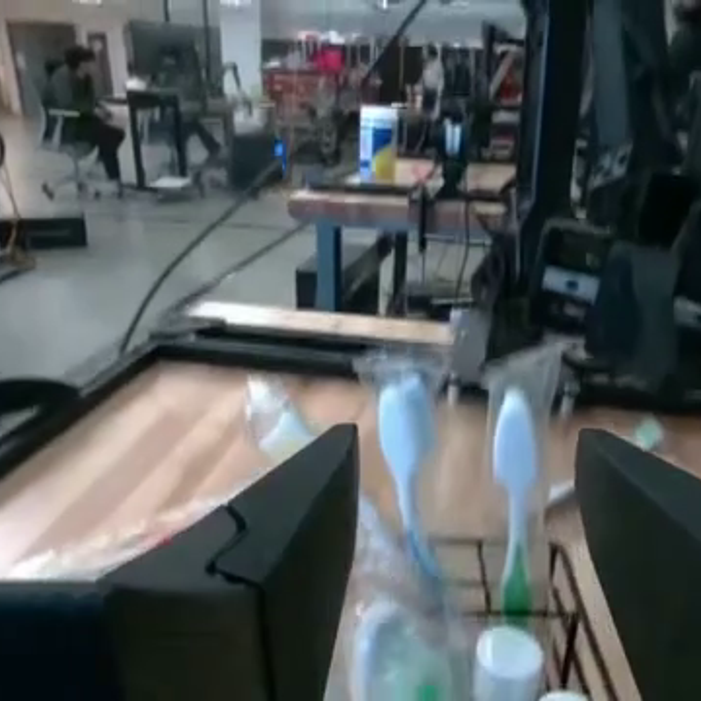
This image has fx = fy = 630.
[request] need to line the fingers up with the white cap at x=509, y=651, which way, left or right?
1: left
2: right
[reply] 2
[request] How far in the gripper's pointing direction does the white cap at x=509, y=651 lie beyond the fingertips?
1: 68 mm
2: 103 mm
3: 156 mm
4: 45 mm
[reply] 1
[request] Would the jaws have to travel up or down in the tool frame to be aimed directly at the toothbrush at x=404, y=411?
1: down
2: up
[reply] 1
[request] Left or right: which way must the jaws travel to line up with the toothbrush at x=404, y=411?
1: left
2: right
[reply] 1
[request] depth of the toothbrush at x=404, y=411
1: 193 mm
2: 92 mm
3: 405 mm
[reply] 1
